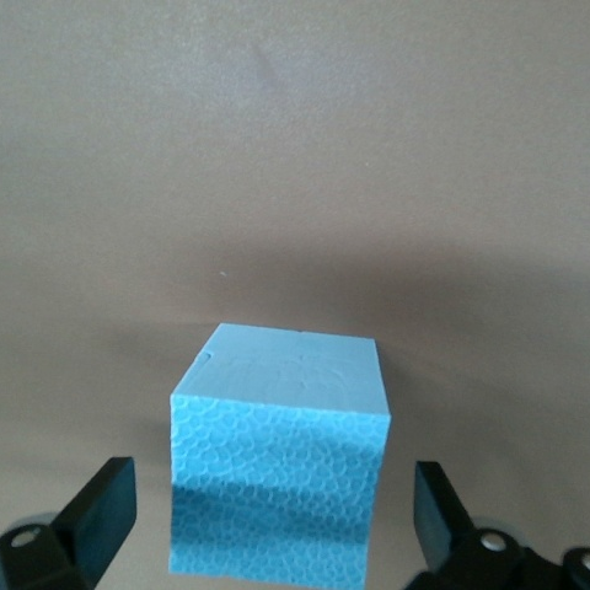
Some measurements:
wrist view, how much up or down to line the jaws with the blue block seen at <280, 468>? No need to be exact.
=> Go 20mm up.
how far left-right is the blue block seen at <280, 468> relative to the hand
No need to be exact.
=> It comes to 3mm right.
